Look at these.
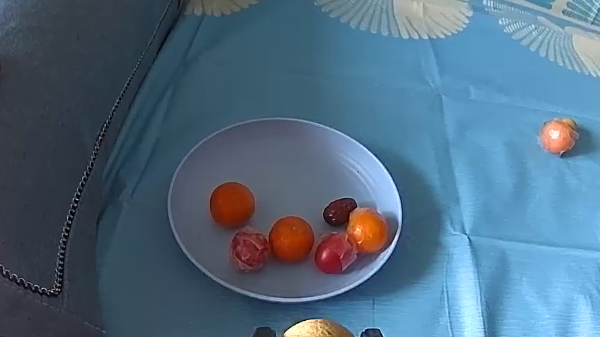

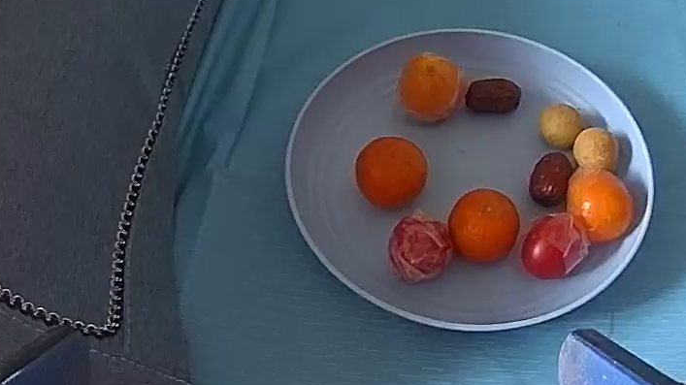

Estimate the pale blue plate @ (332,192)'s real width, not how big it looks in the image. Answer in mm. roughly 197 millimeters
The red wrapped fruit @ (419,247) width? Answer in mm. That'd be about 30 millimeters.
